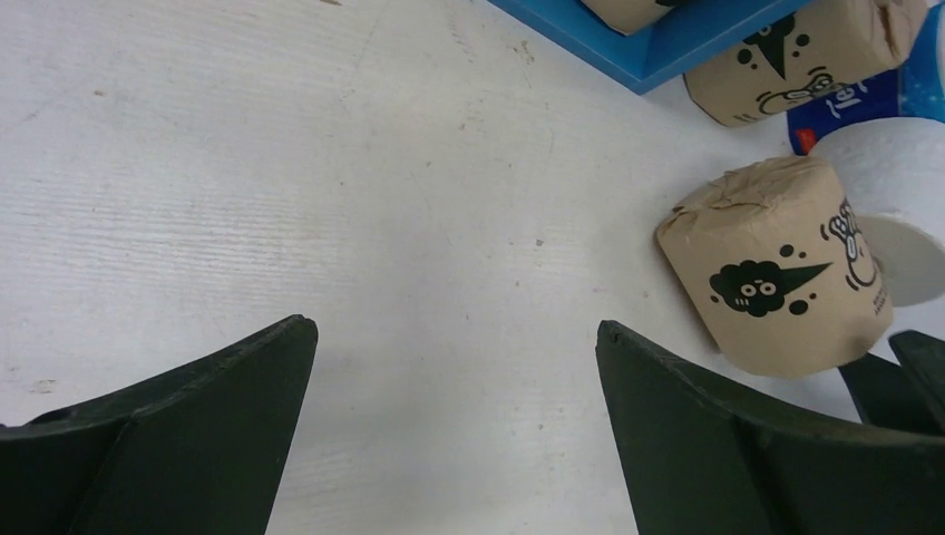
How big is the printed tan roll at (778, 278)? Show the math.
True size ≈ 14.2 cm
Edges: (731, 172), (819, 370)
Size in the image = √((819 - 731)² + (370 - 172)²) = 217 px
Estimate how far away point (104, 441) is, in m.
0.065
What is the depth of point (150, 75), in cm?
22.7
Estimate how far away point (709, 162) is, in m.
0.383
